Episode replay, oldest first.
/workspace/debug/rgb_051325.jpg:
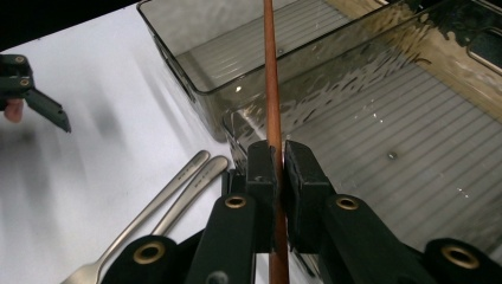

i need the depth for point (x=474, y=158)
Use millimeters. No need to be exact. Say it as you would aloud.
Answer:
Two hundred thirty millimetres
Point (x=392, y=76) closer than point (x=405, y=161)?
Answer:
No
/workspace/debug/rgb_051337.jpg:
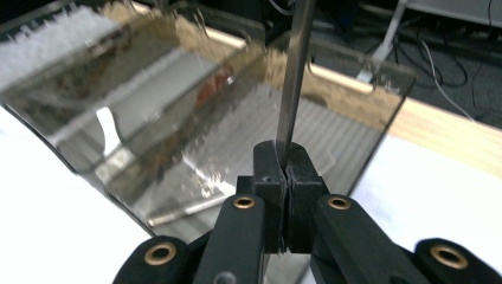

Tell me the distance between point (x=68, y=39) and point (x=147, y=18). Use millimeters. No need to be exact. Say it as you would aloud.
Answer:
One hundred seventy-three millimetres
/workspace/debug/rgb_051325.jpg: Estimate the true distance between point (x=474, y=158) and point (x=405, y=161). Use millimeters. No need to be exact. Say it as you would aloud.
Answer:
Sixty-one millimetres
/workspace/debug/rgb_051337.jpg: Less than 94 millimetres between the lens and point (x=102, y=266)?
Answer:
No
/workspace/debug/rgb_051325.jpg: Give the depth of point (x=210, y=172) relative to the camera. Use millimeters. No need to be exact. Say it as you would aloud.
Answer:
Two hundred thirty-eight millimetres
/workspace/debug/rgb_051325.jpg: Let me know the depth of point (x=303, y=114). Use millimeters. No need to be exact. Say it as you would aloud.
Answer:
Two hundred forty-eight millimetres
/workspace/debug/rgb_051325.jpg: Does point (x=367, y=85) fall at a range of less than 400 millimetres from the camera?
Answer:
Yes
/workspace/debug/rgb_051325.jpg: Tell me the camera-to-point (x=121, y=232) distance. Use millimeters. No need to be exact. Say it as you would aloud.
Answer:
Two hundred eighteen millimetres
